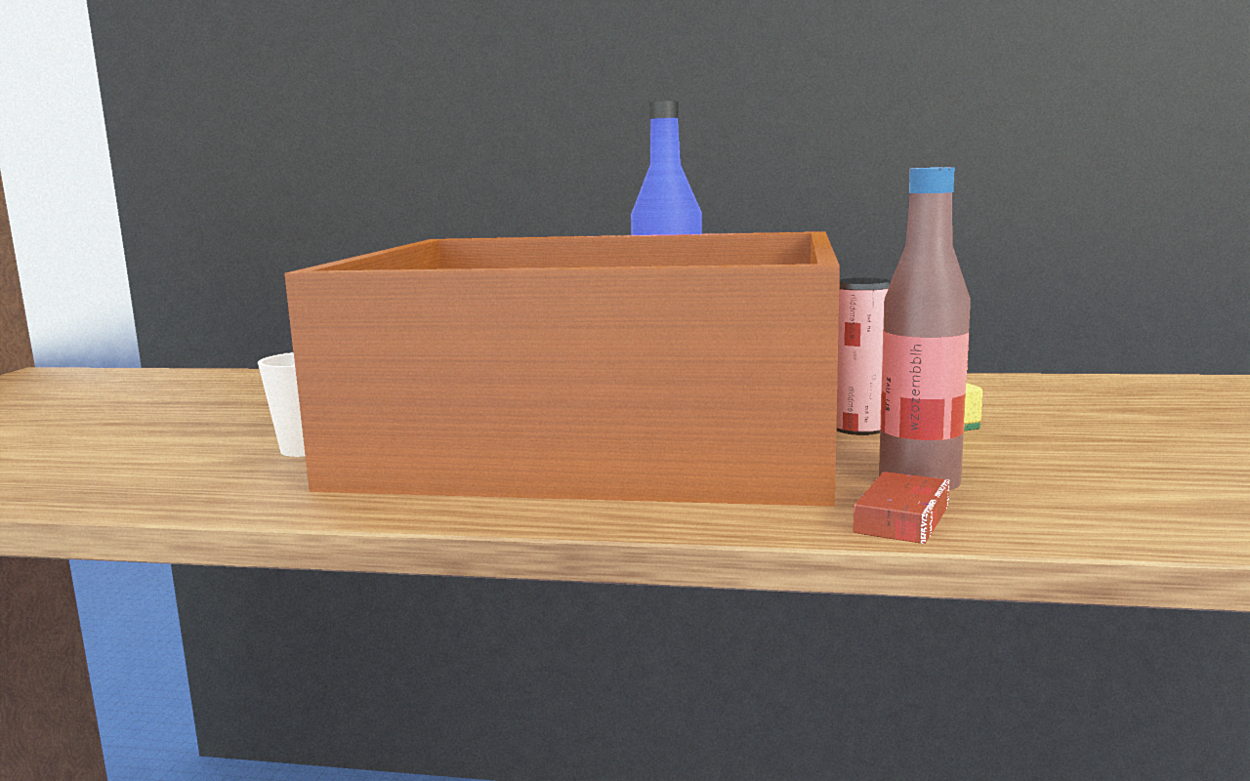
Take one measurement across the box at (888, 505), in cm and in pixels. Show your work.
Physical size ≈ 5.8 cm
Edge pixels: (856, 501), (943, 512)
Size in the image = sqrt((943 - 856)^2 + (512 - 501)^2) = 88 px
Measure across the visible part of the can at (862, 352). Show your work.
Physical size ≈ 13.7 cm
Edge pixels: (861, 435), (864, 277)
Size in the image = sqrt((864 - 861)^2 + (435 - 277)^2) = 158 px
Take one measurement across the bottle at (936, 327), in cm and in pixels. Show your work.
Physical size ≈ 5.8 cm
Edge pixels: (883, 325), (967, 329)
Size in the image = sqrt((967 - 883)^2 + (329 - 325)^2) = 84 px
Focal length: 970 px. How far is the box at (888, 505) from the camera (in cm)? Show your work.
Distance from the camera = focal length * physical size / size in the image = 970 * 5.8 / 88 = 63.9 cm
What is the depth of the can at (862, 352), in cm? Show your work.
Distance from the camera = focal length * physical size / size in the image = 970 * 13.7 / 158 = 84.1 cm
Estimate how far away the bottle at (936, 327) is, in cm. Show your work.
Distance from the camera = focal length * physical size / size in the image = 970 * 5.8 / 84 = 67.0 cm
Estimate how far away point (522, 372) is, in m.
0.703
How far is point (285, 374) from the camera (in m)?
0.823
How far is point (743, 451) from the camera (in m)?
0.690
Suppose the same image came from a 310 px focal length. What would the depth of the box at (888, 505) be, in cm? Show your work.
Distance from the camera = focal length * physical size / size in the image = 310 * 5.8 / 88 = 20.4 cm
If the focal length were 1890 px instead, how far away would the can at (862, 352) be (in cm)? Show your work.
Distance from the camera = focal length * physical size / size in the image = 1890 * 13.7 / 158 = 163.9 cm
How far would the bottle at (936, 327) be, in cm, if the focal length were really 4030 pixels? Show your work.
Distance from the camera = focal length * physical size / size in the image = 4030 * 5.8 / 84 = 278.3 cm
